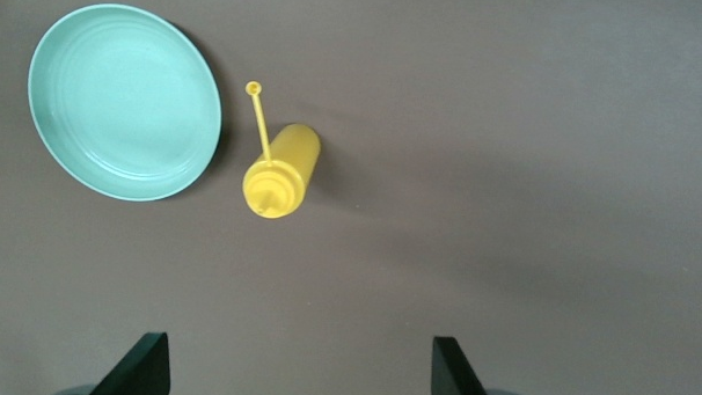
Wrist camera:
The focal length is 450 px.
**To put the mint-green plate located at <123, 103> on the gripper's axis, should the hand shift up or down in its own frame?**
Up.

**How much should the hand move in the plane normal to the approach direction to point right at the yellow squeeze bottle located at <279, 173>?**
Left by 0.028 m, up by 0.047 m.

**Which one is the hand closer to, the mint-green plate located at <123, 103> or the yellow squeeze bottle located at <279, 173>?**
The yellow squeeze bottle.

